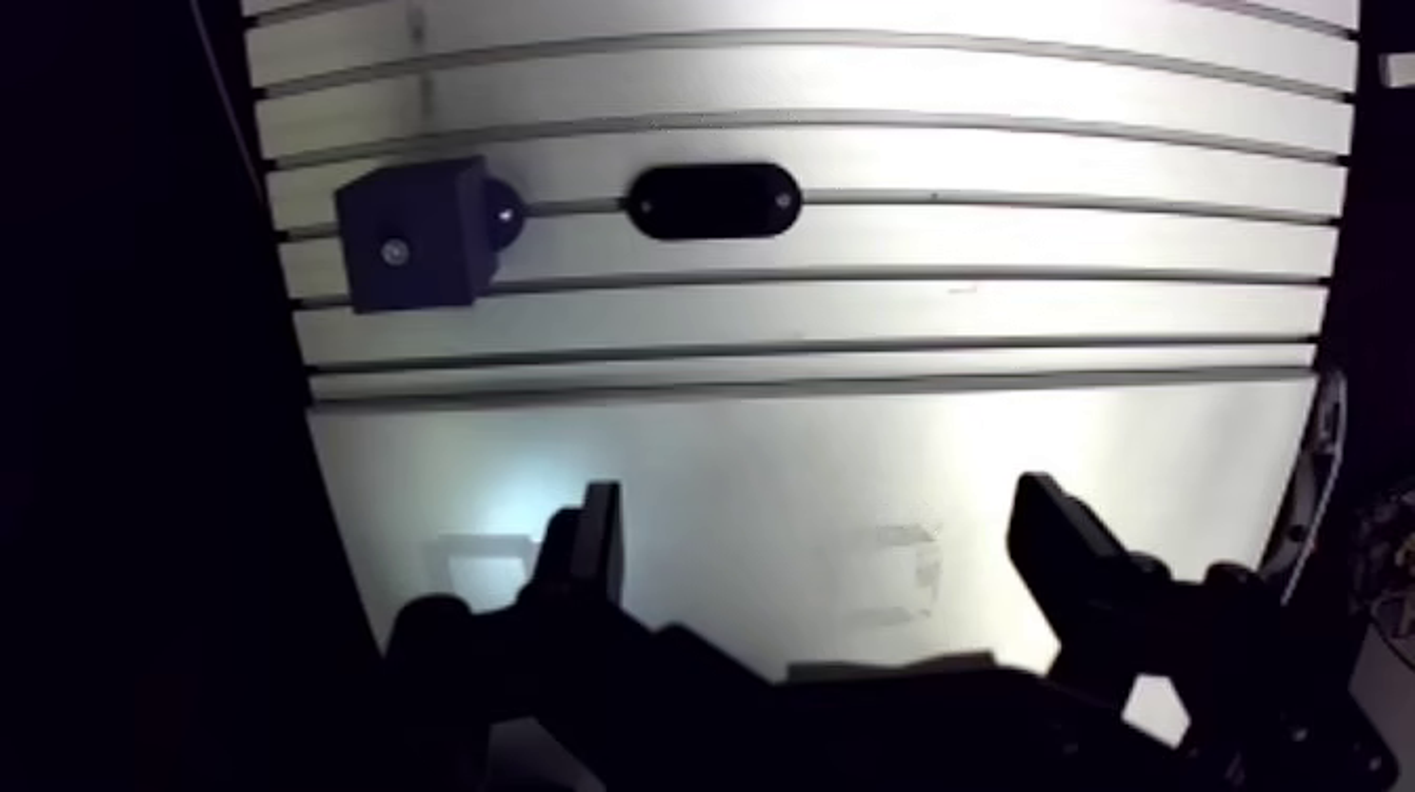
**The dark blue block at (x=415, y=230) is how far from the black oval holder at (x=716, y=199)? (Unit: millimeters) A rough figure will do. Say it as you would aloud.**
One hundred seventy-six millimetres

**Does the black oval holder have a width larger than 60 millimetres? Yes or no?**
No

**Between the dark blue block and the smooth plate, which is further from where the shot was taken?**
The smooth plate

**From the camera, how far is the slotted aluminium table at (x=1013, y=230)? (Unit: millimeters) A rough figure will do. Say it as you would aloud.**
Four hundred eighty-seven millimetres

